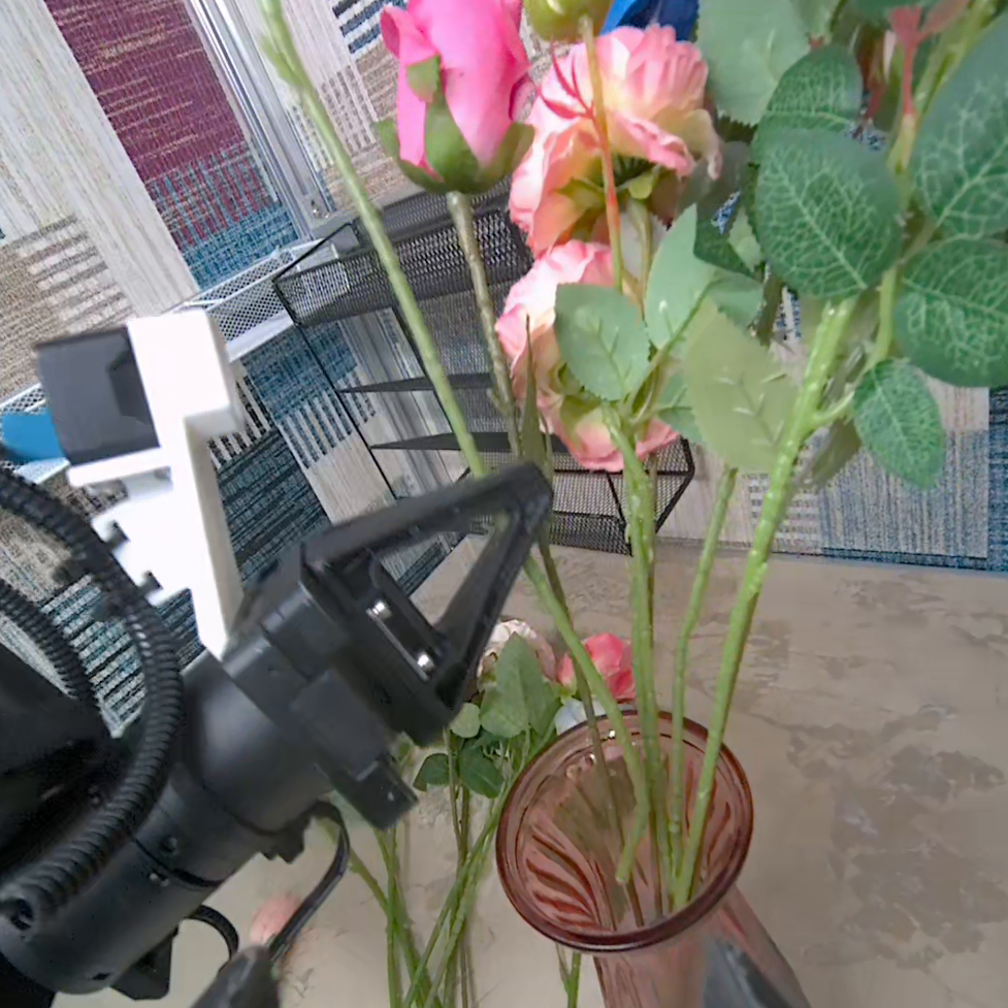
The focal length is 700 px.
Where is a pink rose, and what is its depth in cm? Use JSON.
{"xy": [454, 27], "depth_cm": 22.0}
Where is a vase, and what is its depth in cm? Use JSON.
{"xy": [564, 822], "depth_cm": 29.7}
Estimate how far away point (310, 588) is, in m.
0.177
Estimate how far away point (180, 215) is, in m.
0.716
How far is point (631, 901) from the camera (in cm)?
28.9
